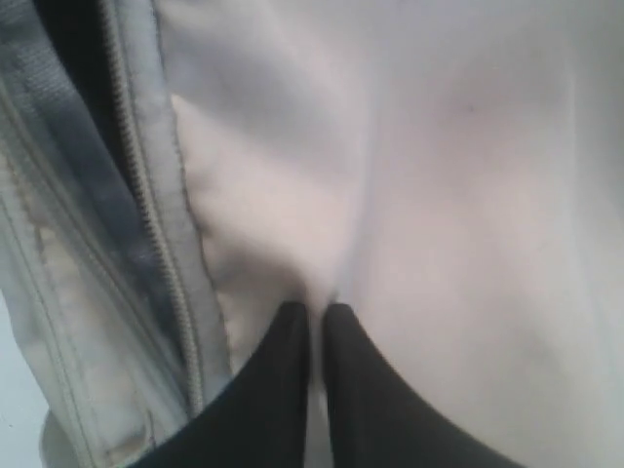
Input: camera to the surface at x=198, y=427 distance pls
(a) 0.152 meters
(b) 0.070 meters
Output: b
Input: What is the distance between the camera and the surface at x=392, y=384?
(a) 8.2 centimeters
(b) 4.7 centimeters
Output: a
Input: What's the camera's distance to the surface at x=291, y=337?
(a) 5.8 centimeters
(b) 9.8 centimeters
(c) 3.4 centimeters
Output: b
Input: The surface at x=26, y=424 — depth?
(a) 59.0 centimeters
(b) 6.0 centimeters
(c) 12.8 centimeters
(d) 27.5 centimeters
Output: d
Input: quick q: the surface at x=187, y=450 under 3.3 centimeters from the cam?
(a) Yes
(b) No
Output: b
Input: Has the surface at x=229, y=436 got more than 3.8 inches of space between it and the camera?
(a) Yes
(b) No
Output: b
